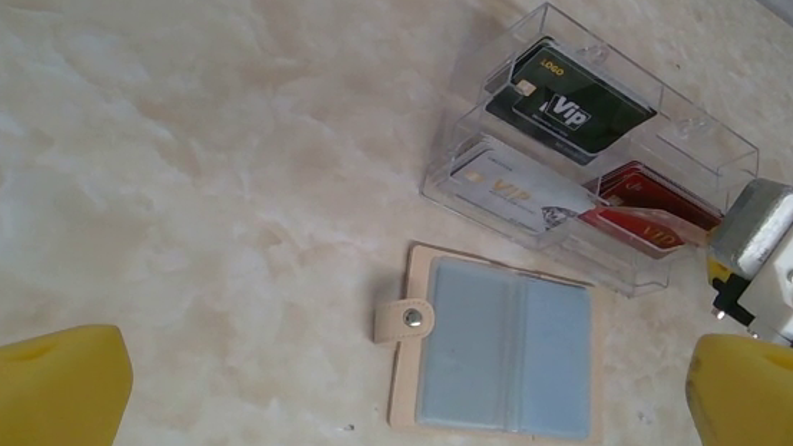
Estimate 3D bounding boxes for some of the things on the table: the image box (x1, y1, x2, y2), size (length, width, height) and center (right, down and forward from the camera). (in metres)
1. beige card holder wallet: [374, 244, 601, 442], [0.174, 0.102, 0.025], [0.066, 0.075, 0.358] m

